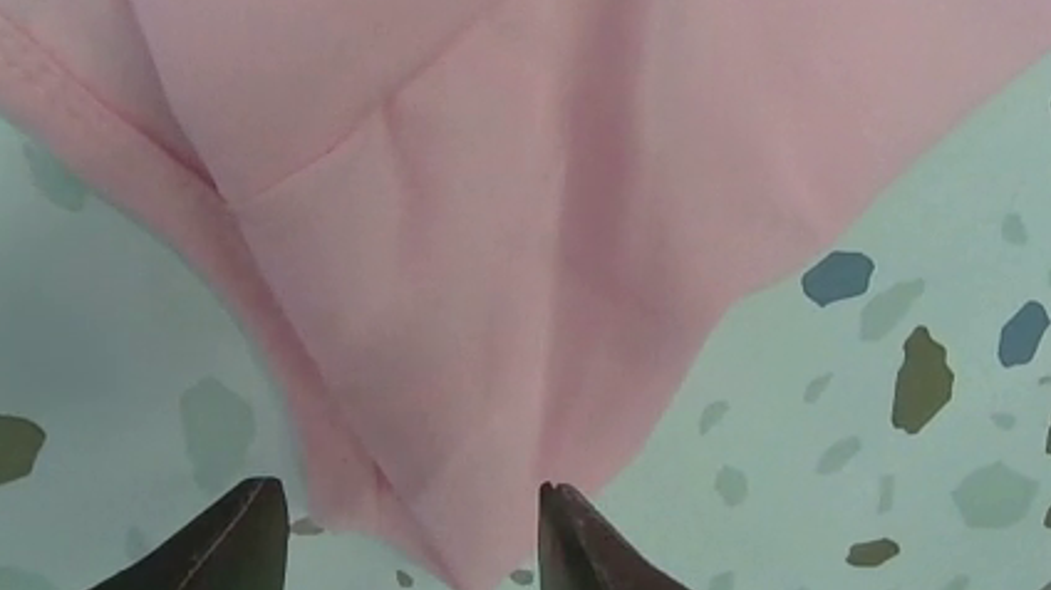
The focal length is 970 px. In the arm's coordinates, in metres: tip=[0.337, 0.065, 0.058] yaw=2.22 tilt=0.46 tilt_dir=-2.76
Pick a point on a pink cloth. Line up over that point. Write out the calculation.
Pink cloth: pixel (492, 48)
Spot straight below the gripper: (387, 381)
Gap right in the image ≈ 0.019 m
Gap up in the image ≈ 0.062 m
Image right, in the arm's axes = (cos(yaw), sin(yaw)) = (cos(2.22), sin(2.22)) = (-0.605, 0.797)
Image up, in the arm's axes = (-sin(yaw), cos(yaw)) = (-0.797, -0.605)
Move = gap right × image right + gap up × image up = 0.019 × (-0.605, 0.797) + 0.062 × (-0.797, -0.605) = (-0.061, -0.022) m
New position = tip + move = (0.337, 0.065) + (-0.061, -0.022) = (0.276, 0.043) m
Length of the move = √((-0.061)² + (-0.022)²) = 0.065 m
Lined up before the move (within 0.02 m)? 0.065 ≥ 0.02, so no
